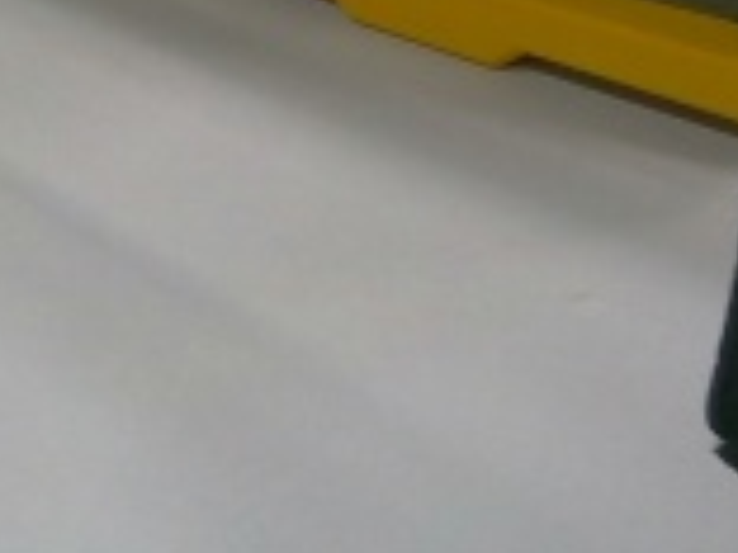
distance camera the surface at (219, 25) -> 30.6 centimetres
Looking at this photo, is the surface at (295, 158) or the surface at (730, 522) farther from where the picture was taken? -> the surface at (295, 158)
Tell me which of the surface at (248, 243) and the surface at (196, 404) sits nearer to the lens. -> the surface at (196, 404)
